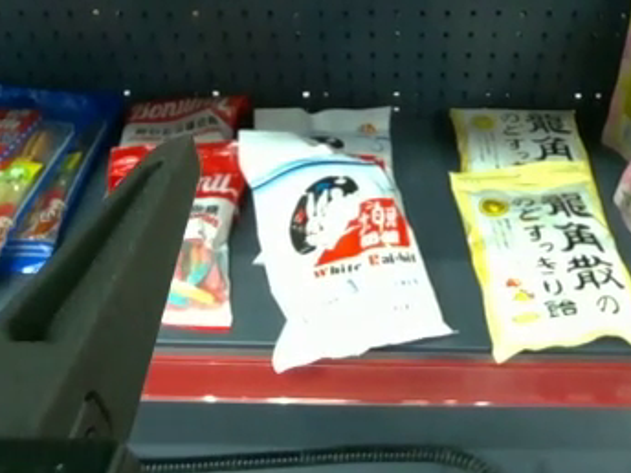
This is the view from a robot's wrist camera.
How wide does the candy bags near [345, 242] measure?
Best guess: 11.5 cm.
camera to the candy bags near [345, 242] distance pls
I'd estimate 45.7 cm.
